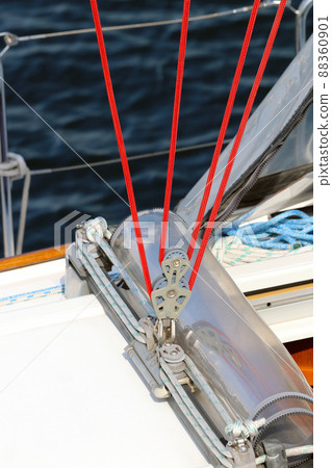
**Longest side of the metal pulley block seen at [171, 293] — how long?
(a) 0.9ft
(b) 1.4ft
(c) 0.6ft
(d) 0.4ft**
(c)

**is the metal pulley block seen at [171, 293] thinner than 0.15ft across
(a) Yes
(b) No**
(b)

